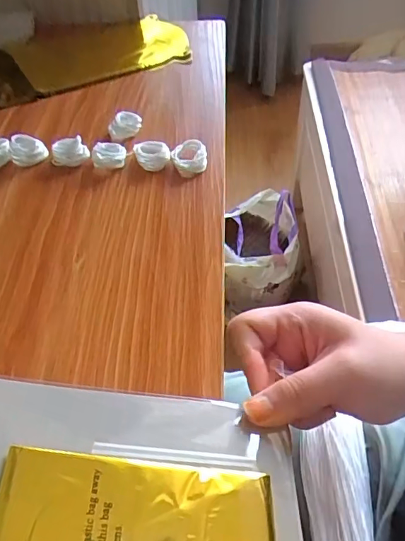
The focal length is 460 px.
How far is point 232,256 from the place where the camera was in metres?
1.080

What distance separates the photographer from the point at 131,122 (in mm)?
405

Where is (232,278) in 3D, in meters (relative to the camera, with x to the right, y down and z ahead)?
(0.068, 0.020, 1.069)

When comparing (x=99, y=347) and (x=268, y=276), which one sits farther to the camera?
(x=268, y=276)

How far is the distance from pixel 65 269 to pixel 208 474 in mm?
164

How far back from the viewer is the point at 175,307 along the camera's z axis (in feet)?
0.962

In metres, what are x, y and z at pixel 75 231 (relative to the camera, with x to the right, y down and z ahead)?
(-0.092, -0.028, 0.335)

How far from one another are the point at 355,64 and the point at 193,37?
2.513ft

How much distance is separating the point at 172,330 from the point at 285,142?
134.7cm

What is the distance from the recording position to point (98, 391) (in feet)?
0.780

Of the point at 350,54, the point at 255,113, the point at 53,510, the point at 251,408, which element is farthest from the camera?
the point at 350,54

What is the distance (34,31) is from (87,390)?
48.0 cm

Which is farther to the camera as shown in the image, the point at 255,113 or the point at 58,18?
the point at 255,113

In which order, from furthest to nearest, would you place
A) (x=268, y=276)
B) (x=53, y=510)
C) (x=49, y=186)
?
(x=268, y=276) > (x=49, y=186) > (x=53, y=510)

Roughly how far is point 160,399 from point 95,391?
1.35 inches

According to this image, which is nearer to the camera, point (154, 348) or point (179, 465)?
point (179, 465)

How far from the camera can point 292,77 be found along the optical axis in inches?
80.95

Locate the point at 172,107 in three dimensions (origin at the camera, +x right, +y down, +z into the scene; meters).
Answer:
(-0.029, -0.154, 0.439)

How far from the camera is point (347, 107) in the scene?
3.317 feet

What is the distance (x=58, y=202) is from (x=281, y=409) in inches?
8.81

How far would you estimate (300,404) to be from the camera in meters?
0.247

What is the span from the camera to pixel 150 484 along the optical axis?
0.211 metres

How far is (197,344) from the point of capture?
0.901 ft
